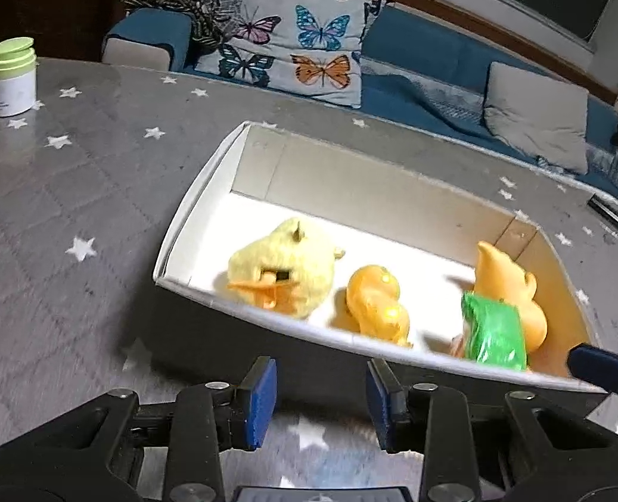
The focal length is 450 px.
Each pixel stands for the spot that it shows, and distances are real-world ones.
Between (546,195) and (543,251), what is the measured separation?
33.4 centimetres

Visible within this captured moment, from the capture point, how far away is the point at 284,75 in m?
1.477

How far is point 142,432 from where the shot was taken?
8.8 centimetres

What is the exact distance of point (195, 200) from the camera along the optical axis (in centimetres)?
24.4

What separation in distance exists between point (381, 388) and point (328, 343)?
0.267ft

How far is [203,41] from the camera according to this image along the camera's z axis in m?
1.360

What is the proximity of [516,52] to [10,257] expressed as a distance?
101.68 inches

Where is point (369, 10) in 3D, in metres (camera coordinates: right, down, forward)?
(0.230, -0.940, 1.534)

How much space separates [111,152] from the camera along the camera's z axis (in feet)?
1.246

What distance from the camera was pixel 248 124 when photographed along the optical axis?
0.335 metres

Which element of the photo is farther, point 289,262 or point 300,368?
point 289,262

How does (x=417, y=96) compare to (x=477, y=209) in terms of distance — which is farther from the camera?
(x=417, y=96)

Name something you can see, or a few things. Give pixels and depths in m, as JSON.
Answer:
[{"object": "green lid", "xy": [11, 53], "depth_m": 0.347}, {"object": "butterfly pillow", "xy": [295, 47], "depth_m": 1.482}, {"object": "white open box", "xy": [199, 199], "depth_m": 0.250}, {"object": "small orange duck", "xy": [375, 301], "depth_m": 0.272}, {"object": "yellow plush chick", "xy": [280, 268], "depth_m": 0.258}, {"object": "green packet", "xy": [491, 333], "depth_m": 0.259}]

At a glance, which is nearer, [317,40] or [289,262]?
[289,262]

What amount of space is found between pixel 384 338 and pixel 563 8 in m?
3.202

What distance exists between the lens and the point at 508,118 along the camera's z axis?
186.5 centimetres

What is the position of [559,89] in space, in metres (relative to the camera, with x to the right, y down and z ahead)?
(1.226, -0.805, 1.822)

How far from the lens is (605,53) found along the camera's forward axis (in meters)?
2.324
